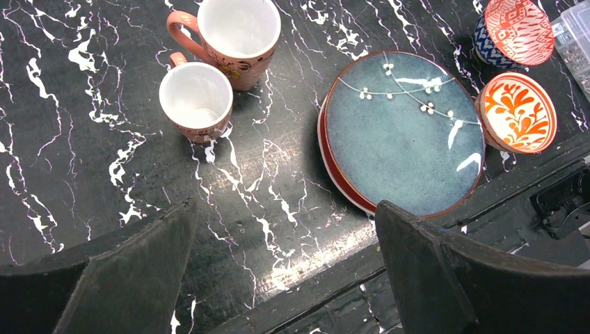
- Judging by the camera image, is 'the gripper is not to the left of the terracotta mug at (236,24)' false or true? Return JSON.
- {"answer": "true"}
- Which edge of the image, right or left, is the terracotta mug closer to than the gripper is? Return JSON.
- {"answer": "left"}
